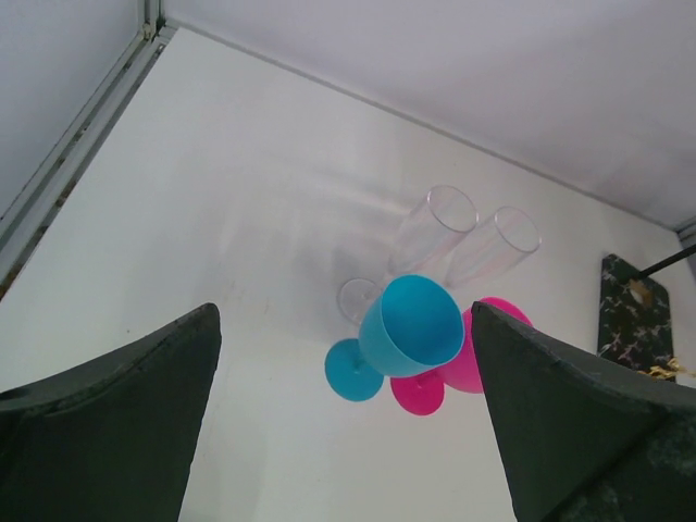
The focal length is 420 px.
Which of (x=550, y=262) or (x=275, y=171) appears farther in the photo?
(x=550, y=262)

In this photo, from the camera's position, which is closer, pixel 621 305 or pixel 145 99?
pixel 145 99

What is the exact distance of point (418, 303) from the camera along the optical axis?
0.41 meters

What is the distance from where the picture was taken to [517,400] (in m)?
0.11

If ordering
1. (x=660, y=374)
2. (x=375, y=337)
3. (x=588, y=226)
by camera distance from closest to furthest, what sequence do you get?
1. (x=375, y=337)
2. (x=660, y=374)
3. (x=588, y=226)

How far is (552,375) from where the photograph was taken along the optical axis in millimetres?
90

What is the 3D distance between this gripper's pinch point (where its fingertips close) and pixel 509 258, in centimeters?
29.8

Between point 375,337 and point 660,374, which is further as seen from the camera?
point 660,374

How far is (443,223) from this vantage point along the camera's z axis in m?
0.37

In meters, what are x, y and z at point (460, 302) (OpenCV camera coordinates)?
(0.158, 0.059, 0.612)

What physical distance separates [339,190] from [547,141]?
0.47m

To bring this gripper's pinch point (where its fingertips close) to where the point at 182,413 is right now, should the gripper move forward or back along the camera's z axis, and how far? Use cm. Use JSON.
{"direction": "back", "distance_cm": 3.5}

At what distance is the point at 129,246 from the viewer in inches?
18.70

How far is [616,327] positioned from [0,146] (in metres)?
0.87

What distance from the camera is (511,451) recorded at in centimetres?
11.4

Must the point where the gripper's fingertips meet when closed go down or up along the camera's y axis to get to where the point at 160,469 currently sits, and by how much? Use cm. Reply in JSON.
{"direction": "down", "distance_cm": 3.2}

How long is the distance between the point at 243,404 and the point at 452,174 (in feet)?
1.73

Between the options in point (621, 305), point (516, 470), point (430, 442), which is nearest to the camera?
point (516, 470)

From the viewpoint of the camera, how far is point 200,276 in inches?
19.21

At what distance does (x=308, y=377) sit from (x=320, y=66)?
21.72 inches

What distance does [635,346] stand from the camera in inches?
26.81

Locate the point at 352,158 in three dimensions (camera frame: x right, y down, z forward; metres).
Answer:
(0.003, -0.166, 0.681)

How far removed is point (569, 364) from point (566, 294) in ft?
2.28

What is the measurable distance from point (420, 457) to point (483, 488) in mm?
86

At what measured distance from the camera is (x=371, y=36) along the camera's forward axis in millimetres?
694

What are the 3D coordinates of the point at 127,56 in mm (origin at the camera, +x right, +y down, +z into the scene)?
(-341, -315, 640)

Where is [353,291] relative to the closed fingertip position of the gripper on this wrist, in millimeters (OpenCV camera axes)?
(6, 21, 405)
